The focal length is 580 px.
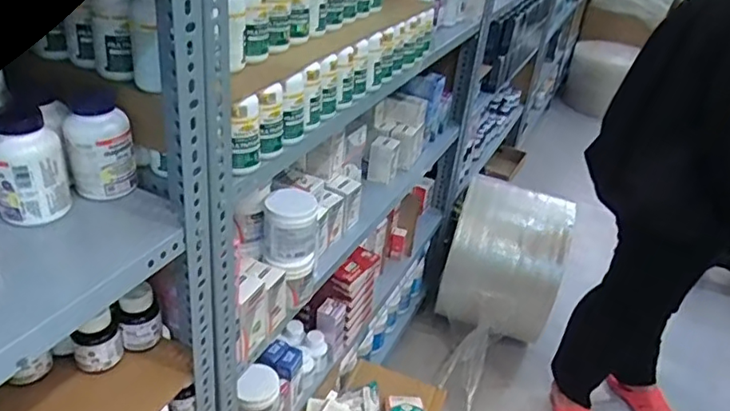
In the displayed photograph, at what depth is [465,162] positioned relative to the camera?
205.3 cm

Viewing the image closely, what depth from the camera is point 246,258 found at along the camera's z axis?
38.26 inches

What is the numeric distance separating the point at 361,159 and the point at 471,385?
35.78 inches

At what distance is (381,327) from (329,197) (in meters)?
0.693

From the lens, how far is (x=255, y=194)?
0.963 meters

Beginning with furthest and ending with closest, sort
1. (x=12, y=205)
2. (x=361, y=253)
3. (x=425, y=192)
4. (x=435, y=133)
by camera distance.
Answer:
1. (x=425, y=192)
2. (x=435, y=133)
3. (x=361, y=253)
4. (x=12, y=205)

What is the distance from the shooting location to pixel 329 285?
50.78 inches

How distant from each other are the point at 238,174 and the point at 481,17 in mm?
1120

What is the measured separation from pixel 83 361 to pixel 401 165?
0.906 m

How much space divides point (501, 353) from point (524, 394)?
15.7 centimetres

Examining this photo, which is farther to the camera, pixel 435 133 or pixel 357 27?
pixel 435 133

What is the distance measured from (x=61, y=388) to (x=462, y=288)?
1291 millimetres

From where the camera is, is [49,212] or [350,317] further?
[350,317]

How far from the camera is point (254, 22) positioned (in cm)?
76.0

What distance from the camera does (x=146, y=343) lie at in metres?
0.770

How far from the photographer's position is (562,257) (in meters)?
1.909

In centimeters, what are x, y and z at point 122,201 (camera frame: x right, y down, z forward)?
(-28.1, -0.4, 67.5)

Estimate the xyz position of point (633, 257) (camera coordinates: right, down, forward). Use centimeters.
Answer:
(64.2, 12.3, 139.3)

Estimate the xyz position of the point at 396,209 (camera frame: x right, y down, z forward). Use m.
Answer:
(0.087, 0.010, 1.611)

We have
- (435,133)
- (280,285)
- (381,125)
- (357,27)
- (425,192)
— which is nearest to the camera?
(280,285)

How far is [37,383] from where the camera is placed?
0.721 m

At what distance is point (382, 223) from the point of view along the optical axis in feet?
5.046

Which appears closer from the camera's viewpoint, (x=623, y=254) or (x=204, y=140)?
(x=204, y=140)
